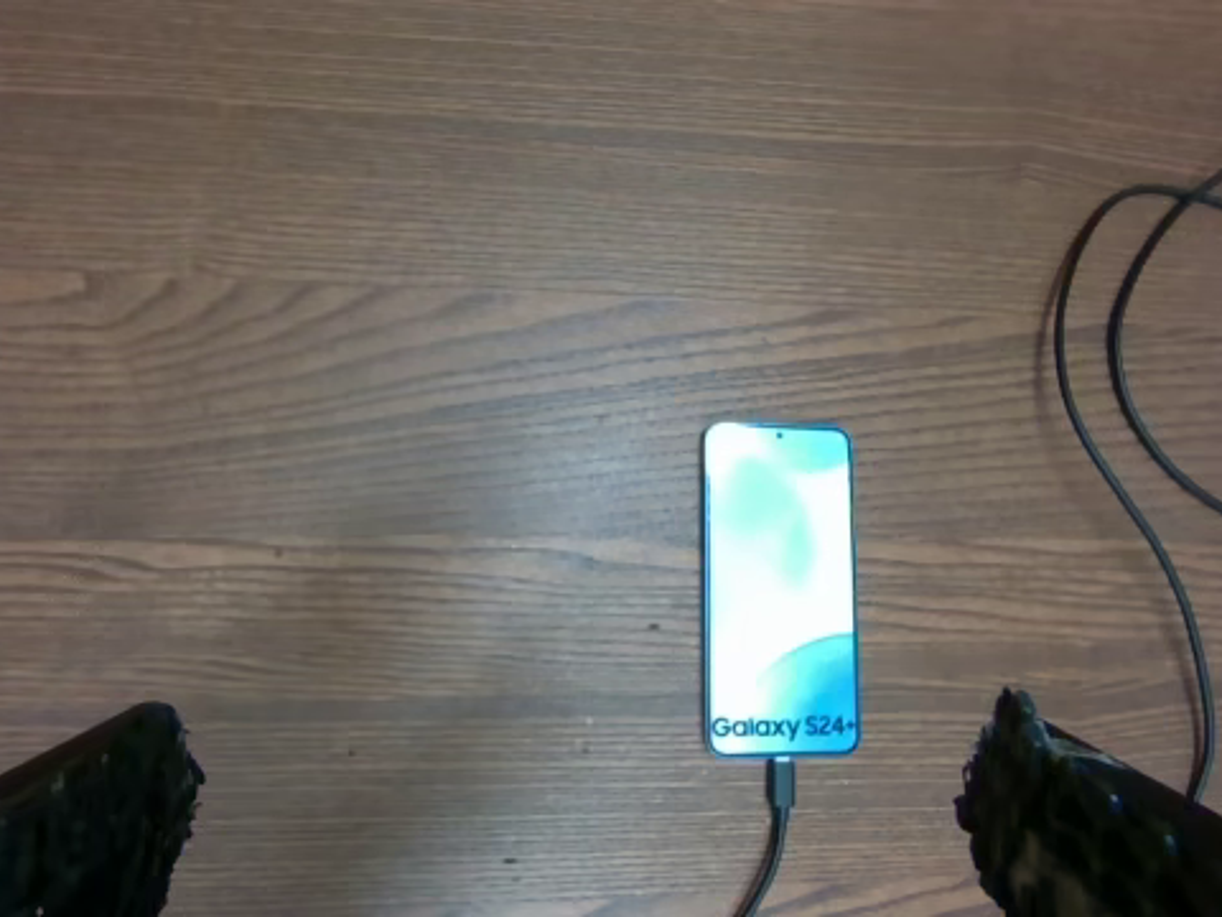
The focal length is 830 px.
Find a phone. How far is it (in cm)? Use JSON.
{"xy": [777, 467], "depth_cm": 41.0}
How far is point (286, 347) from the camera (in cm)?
39.1
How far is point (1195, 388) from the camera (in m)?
0.46
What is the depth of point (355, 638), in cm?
37.7
